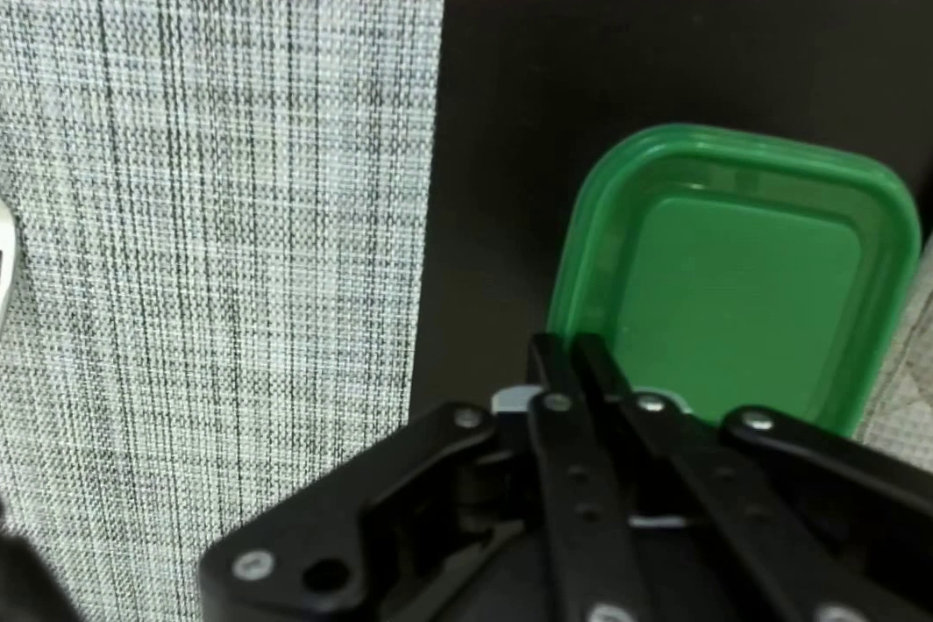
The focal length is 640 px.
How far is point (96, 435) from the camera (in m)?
0.256
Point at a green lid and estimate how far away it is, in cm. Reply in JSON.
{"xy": [741, 260], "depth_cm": 16.6}
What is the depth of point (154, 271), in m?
0.226
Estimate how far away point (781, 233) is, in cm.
16.4
